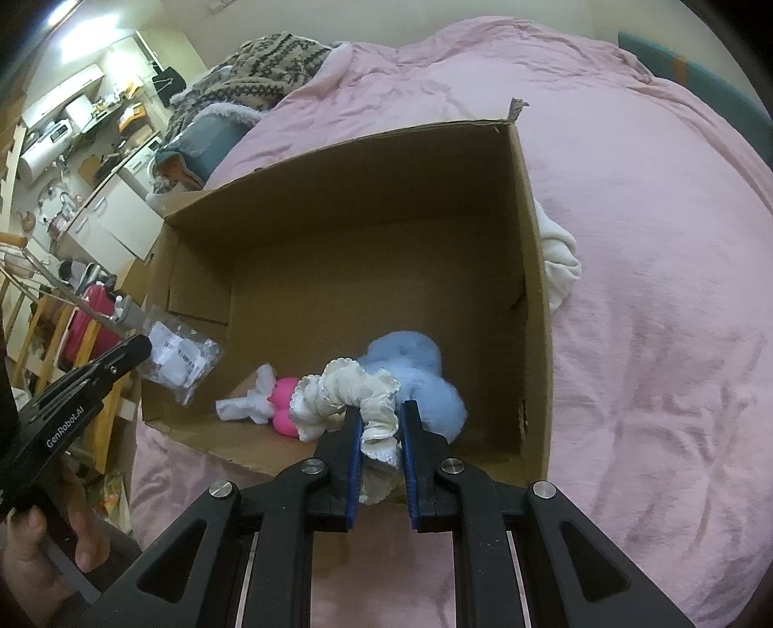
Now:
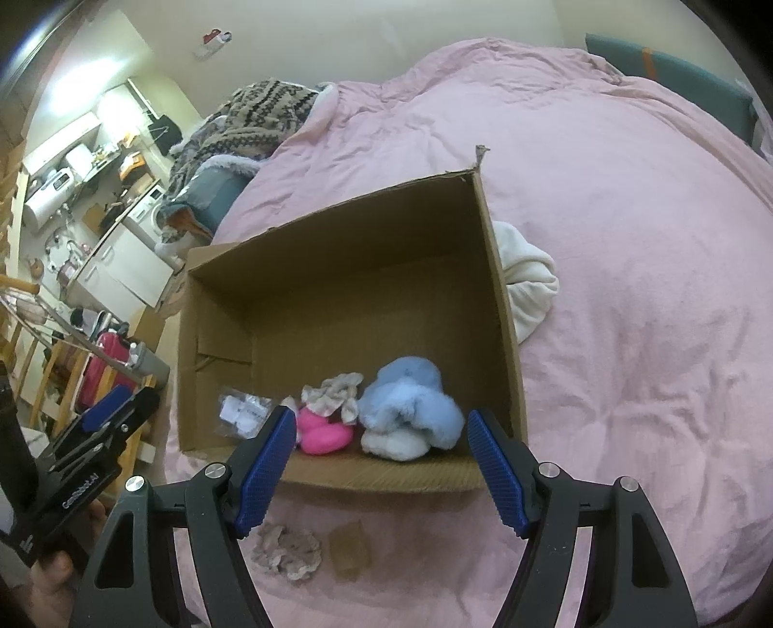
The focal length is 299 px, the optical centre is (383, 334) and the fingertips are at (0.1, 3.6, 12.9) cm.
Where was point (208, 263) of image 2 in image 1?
[185, 208]
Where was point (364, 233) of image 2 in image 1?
[369, 181]
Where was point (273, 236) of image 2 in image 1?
[260, 178]
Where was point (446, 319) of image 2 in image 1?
[452, 291]
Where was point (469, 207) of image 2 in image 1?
[501, 163]
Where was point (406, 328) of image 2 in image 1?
[405, 298]
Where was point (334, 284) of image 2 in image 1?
[326, 241]
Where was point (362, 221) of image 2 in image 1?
[368, 166]
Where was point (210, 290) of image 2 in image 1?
[188, 240]
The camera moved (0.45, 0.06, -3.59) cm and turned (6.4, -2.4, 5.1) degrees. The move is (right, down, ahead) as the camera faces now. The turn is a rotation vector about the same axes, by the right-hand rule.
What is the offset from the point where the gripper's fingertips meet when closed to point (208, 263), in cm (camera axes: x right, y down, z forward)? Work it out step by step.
Match in image 1: (185, 208)
Lens distortion: too large to triangulate
Depth ≈ 24.0 cm
Right of the camera ≈ -16.5 cm
Down from the camera ≈ -6.7 cm
Offset = (right, down, depth) - fingertips = (-16.5, -6.7, 24.0) - (0.1, 3.6, 12.9) = (-16.6, -10.3, 11.1) cm
Is that point where the fingertips would close? no
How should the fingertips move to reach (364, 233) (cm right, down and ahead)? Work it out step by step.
Match in image 1: (369, 181)
Lens distortion: too large to triangulate
Depth ≈ 22.5 cm
Right of the camera ≈ -1.5 cm
Down from the camera ≈ -8.0 cm
Offset = (right, down, depth) - fingertips = (-1.5, -8.0, 22.5) - (0.1, 3.6, 12.9) = (-1.6, -11.6, 9.6) cm
Is that point where the fingertips would close? no
